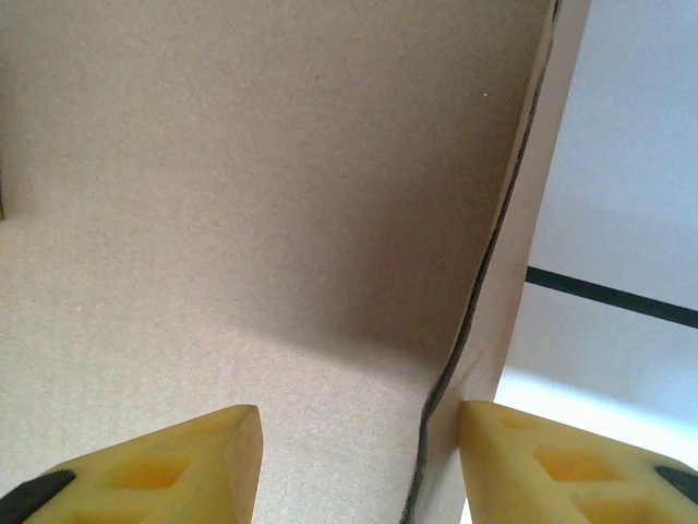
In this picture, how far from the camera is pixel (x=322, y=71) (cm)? 10.7 cm.
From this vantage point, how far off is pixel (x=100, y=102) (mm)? 123 mm.
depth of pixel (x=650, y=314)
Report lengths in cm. 10.0 cm.
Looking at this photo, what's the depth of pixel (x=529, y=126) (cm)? 9.7 cm.
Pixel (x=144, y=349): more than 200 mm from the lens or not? No.
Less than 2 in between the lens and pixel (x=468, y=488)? No.
